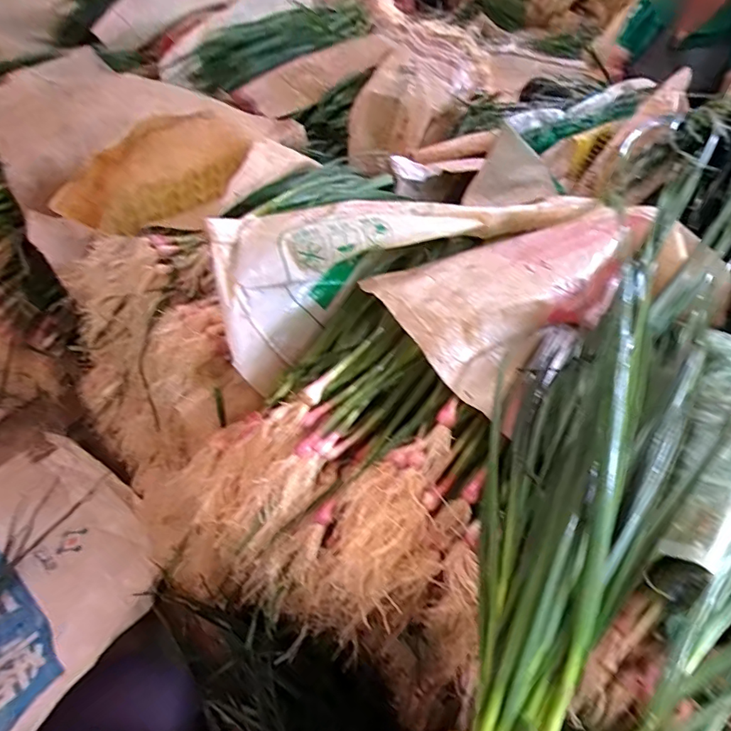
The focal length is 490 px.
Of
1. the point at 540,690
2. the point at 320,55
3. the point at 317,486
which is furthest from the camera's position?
the point at 320,55

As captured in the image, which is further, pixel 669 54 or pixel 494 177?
pixel 669 54

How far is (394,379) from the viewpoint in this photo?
1.614 ft

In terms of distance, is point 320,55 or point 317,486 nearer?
point 317,486

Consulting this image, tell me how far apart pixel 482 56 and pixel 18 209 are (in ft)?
4.208

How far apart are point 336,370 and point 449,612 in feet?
0.759

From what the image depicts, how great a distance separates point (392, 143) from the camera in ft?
3.588

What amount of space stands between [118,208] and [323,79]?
0.750 m

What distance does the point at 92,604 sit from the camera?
801mm

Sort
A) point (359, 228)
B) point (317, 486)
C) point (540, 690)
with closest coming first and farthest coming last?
point (540, 690), point (317, 486), point (359, 228)

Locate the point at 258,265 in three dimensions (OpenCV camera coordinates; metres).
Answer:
(-0.109, -0.101, 0.500)

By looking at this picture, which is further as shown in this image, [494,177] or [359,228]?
[494,177]

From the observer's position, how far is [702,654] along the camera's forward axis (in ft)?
1.115

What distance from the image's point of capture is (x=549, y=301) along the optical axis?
47.7 centimetres

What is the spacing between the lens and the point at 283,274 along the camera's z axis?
0.533 meters

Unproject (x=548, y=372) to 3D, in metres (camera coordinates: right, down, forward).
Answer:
(0.183, 0.007, 0.493)

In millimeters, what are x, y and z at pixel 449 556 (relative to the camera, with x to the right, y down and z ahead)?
(70, 161, 414)

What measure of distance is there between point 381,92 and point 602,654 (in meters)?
1.119

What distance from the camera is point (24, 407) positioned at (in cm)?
111.9

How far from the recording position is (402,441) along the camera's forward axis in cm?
44.9

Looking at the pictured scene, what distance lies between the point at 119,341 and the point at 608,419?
522 millimetres

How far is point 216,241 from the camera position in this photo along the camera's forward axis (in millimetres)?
504

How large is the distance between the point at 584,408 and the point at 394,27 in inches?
58.41
